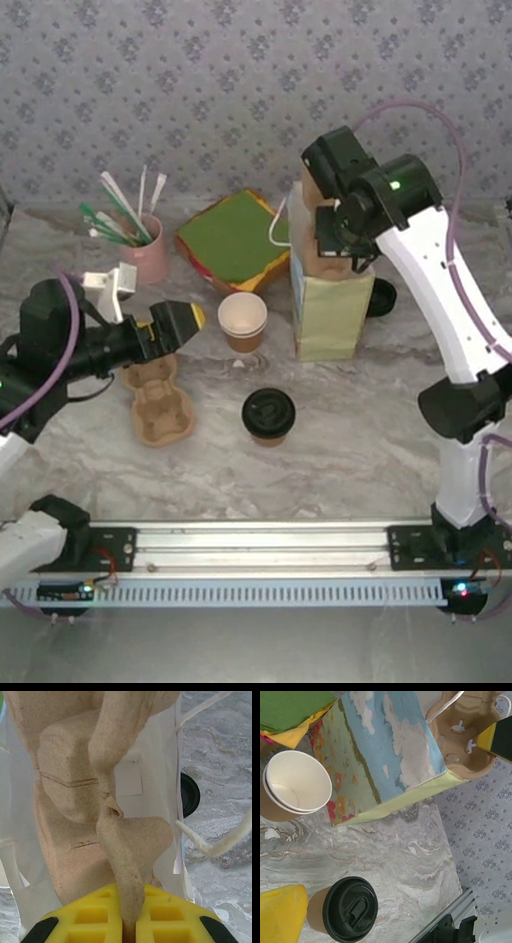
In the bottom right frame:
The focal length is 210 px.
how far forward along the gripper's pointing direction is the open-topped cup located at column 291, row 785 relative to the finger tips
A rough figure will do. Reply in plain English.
That'd be 263 millimeters.

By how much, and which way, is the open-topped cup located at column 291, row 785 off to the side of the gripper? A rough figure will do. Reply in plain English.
From here, 199 millimeters left.

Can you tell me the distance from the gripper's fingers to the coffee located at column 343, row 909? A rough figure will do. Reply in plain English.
217 millimeters in a straight line.

